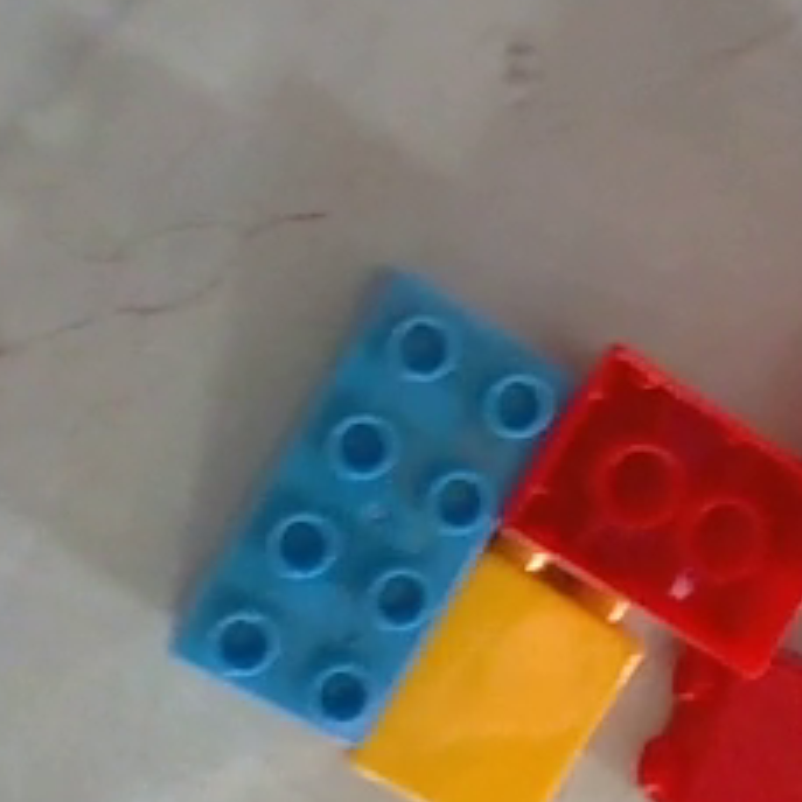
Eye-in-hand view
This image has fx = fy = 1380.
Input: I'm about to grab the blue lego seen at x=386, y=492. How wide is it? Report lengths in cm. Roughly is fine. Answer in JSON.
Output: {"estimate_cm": 3}
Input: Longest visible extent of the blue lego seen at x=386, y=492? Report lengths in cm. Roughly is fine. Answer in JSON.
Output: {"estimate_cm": 6}
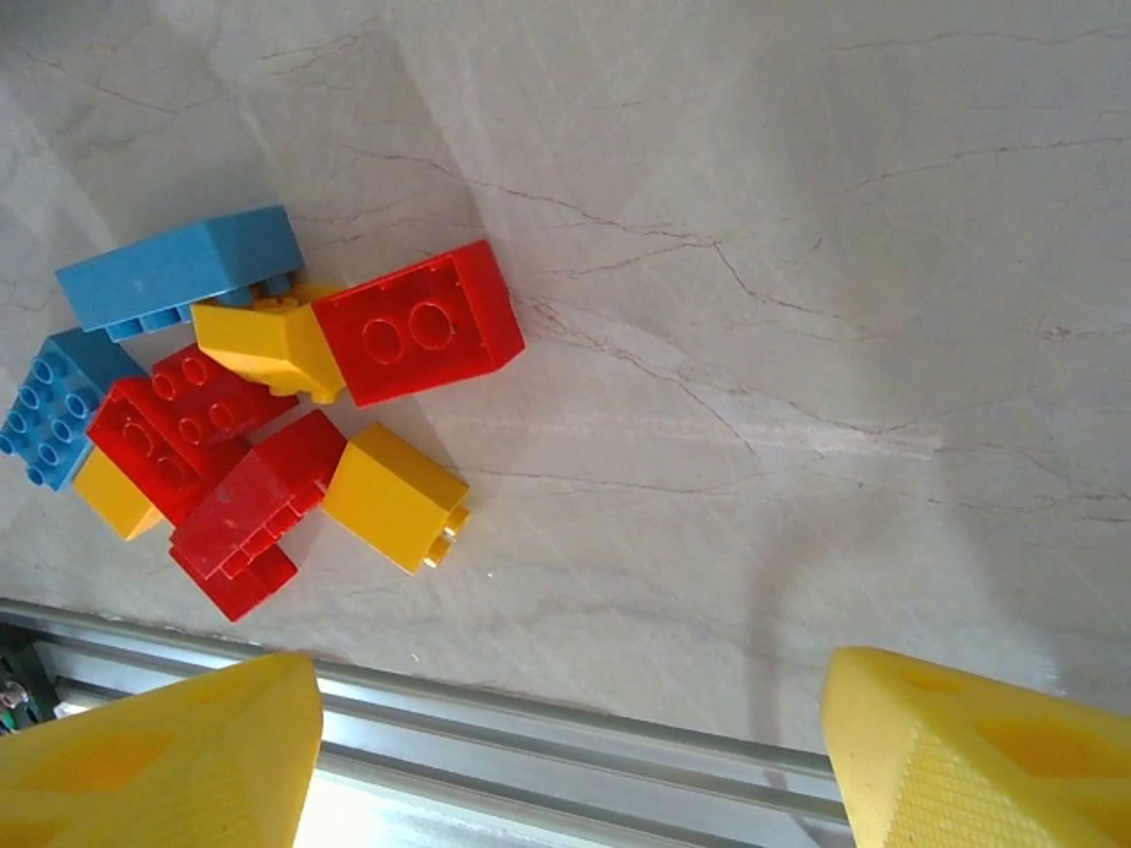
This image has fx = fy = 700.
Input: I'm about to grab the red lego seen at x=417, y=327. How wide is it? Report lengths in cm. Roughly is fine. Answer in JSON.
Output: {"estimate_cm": 3}
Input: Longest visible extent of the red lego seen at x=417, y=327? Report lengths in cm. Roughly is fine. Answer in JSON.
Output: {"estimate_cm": 5}
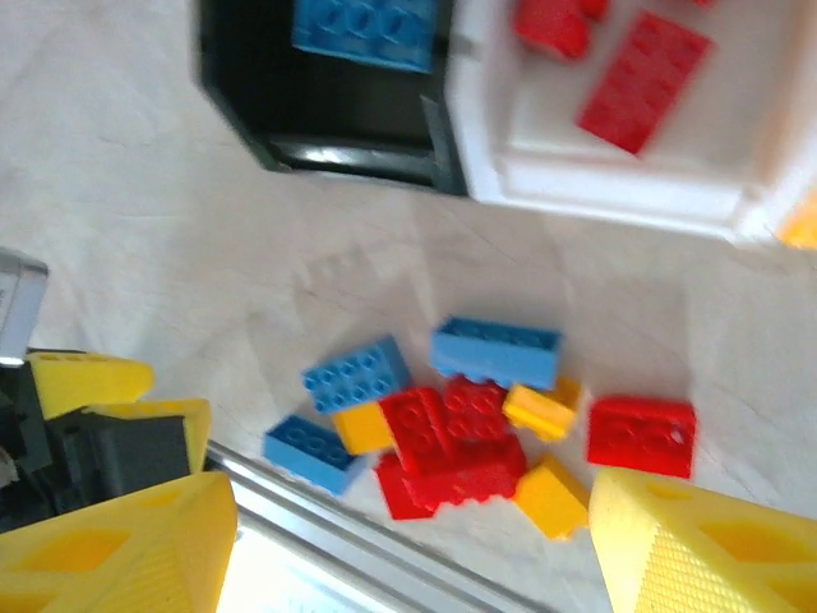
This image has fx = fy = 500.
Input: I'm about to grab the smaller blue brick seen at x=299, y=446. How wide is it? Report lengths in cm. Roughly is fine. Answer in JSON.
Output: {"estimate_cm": 3}
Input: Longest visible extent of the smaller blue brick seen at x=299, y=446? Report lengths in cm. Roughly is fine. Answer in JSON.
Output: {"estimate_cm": 7}
